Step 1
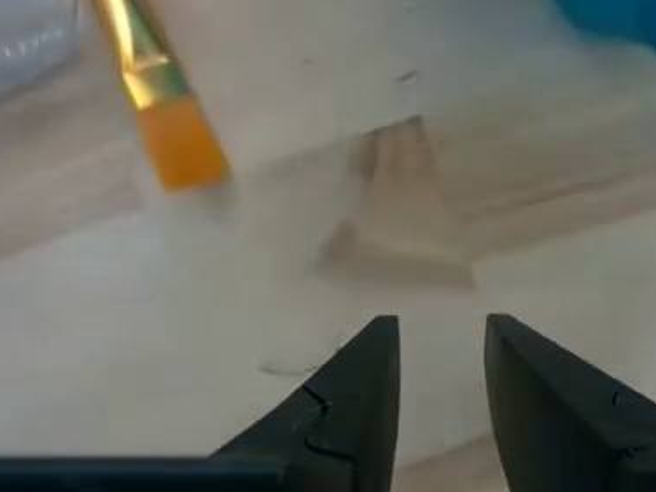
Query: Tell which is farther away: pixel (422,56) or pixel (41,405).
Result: pixel (41,405)
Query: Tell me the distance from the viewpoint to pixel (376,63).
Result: 11.3 centimetres
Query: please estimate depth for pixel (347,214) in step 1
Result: 12.2 centimetres
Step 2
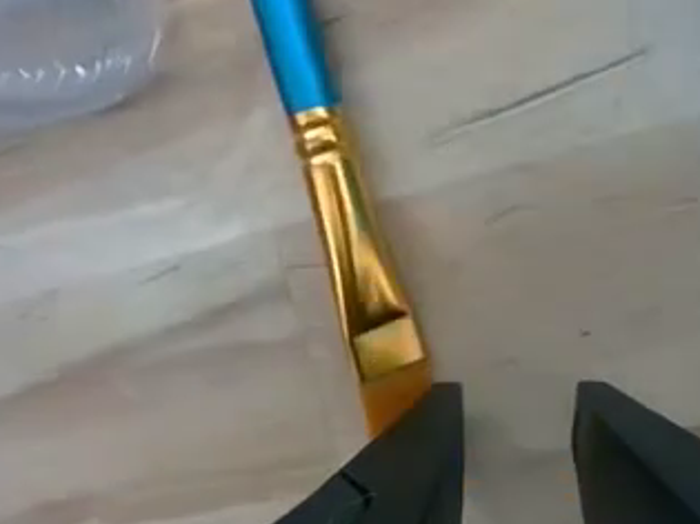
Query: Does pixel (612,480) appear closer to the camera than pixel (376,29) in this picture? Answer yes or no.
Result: yes
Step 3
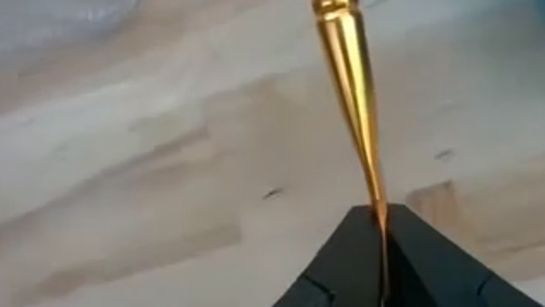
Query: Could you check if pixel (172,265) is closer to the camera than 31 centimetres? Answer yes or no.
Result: yes
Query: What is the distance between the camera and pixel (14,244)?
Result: 17.7 centimetres
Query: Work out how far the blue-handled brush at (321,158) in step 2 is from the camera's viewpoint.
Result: 10.4 centimetres
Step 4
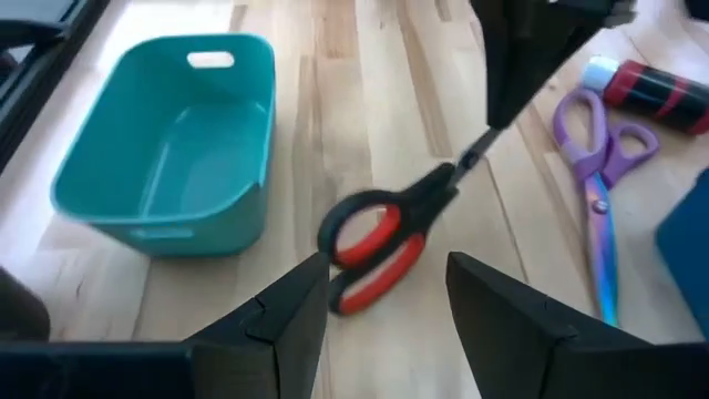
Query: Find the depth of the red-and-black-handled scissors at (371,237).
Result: 17.9 centimetres
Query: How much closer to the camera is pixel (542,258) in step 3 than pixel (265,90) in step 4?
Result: 12.7 centimetres
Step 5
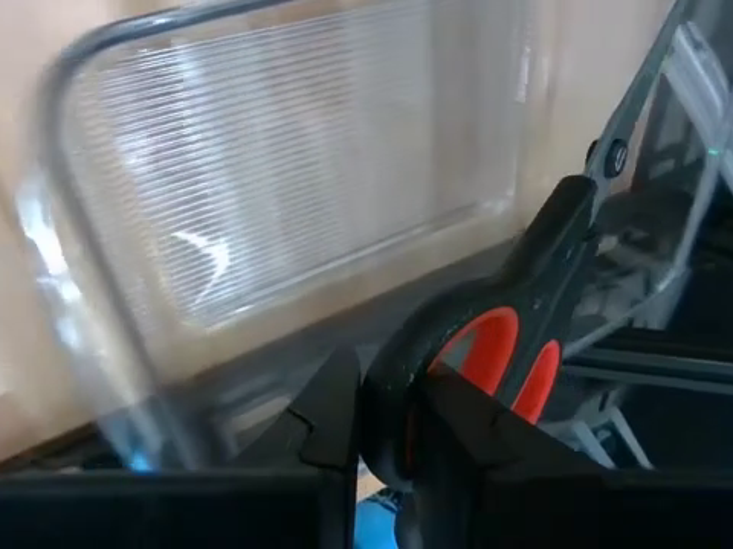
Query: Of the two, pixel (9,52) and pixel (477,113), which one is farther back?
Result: pixel (477,113)
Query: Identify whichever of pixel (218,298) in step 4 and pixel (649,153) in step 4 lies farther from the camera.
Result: pixel (649,153) in step 4
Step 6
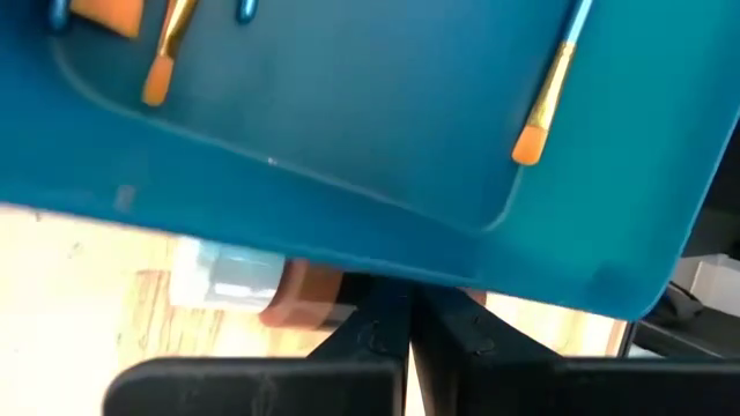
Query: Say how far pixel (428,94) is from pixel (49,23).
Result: 9.6 centimetres
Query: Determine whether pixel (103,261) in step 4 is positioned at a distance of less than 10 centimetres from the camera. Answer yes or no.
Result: no
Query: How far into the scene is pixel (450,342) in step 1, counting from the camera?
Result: 12.6 centimetres
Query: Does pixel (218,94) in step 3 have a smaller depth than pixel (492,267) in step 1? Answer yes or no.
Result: no
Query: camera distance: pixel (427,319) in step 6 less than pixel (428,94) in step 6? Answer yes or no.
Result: yes
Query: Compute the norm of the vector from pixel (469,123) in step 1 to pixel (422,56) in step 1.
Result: 1.6 centimetres
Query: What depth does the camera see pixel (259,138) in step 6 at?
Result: 9.9 centimetres
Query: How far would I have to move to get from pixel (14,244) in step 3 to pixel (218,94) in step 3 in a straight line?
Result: 7.8 centimetres
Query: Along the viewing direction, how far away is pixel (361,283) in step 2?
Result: 10.5 centimetres
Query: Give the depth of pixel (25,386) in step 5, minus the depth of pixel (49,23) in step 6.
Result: 12.5 centimetres
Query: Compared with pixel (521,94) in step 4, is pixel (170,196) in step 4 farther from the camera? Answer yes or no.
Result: yes
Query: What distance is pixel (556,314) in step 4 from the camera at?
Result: 6.7 centimetres
